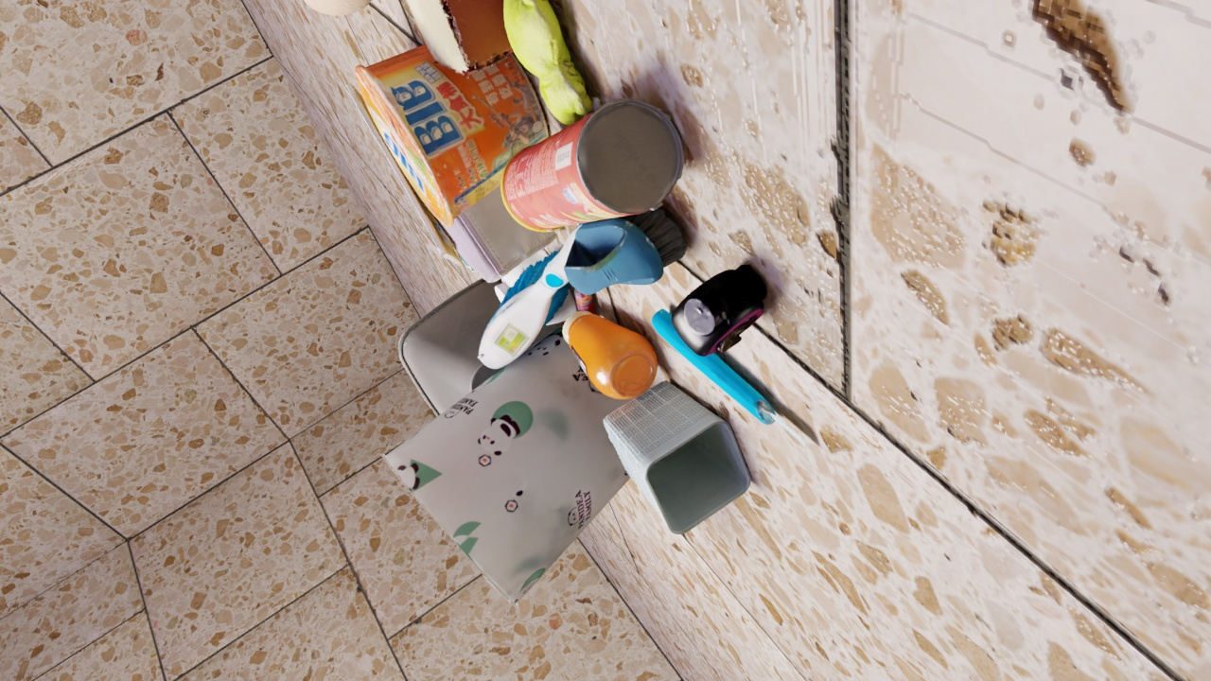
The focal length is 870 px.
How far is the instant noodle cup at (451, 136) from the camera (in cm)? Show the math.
Opposite edges: (360, 65), (451, 224)
Actual size across the view ≈ 15.7 cm
Size in pixels = √((451 − 360)² + (224 − 65)²) = 183 px
Depth = focal length × actual size ÷ size in pixels = 870 × 15.7 ÷ 183 = 74.6 cm
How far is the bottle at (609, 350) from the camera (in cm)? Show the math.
Opposite edges: (561, 331), (656, 375)
Actual size across the view ≈ 10.5 cm
Size in pixels = √((656 − 561)² + (375 − 331)²) = 105 px
Depth = focal length × actual size ÷ size in pixels = 870 × 10.5 ÷ 105 = 87.0 cm
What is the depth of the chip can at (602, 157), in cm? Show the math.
Opposite edges: (511, 216), (679, 133)
Actual size across the view ≈ 13.2 cm
Size in pixels = √((679 − 511)² + (216 − 133)²) = 187 px
Depth = focal length × actual size ÷ size in pixels = 870 × 13.2 ÷ 187 = 61.4 cm
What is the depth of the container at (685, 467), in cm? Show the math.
Opposite edges: (642, 394), (720, 509)
Actual size across the view ≈ 13.1 cm
Size in pixels = √((720 − 642)² + (509 − 394)²) = 139 px
Depth = focal length × actual size ÷ size in pixels = 870 × 13.1 ÷ 139 = 82.0 cm
